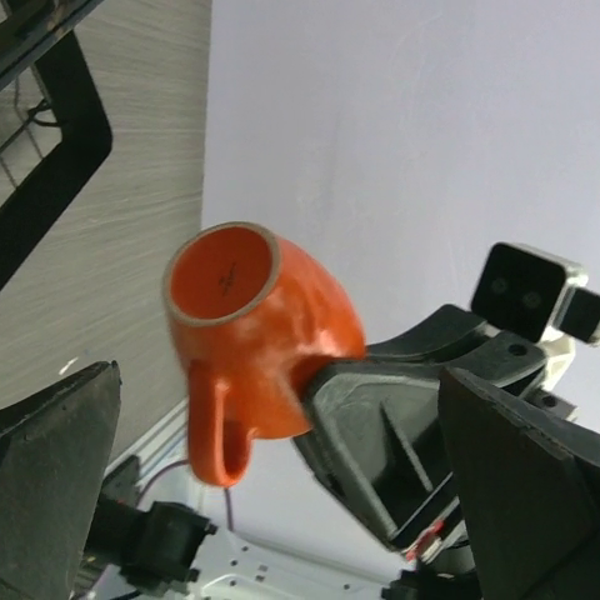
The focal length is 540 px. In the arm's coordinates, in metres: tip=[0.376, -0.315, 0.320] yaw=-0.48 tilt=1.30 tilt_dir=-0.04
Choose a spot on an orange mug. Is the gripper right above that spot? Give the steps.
Orange mug: at (258, 306)
Going straight down, the gripper lands at: (251, 363)
Error right in the picture ≈ 0.003 m
Error up in the picture ≈ 0.016 m
Picture right, in the arm's axes = (cos(yaw), sin(yaw)) = (cos(-0.48), sin(-0.48)) = (0.887, -0.462)
Picture up, in the arm's axes = (-sin(yaw), cos(yaw)) = (0.462, 0.887)
Move = error right × picture right + error up × picture up = 0.003 × (0.887, -0.462) + 0.016 × (0.462, 0.887) = (0.010, 0.013) m
New position = tip + move = (0.376, -0.315) + (0.010, 0.013) = (0.386, -0.302) m
Distance to move = √(0.010² + 0.013²) = 0.016 m
Lined up (within 0.02 m)? 0.016 < 0.02, so yes
